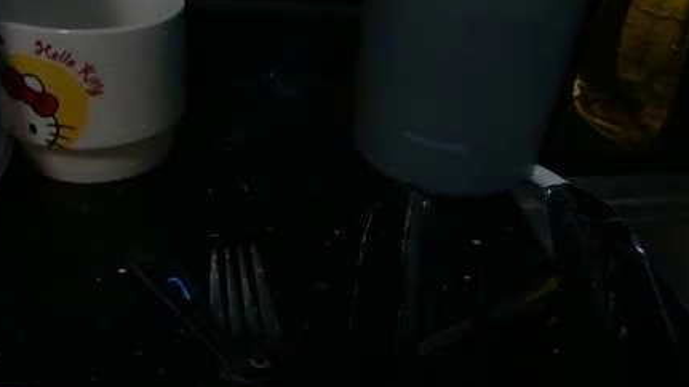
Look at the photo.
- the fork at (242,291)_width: 2 centimeters.
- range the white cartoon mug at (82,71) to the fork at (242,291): 11 centimeters.
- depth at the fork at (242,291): 25 centimeters.
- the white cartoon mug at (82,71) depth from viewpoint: 26 centimeters.
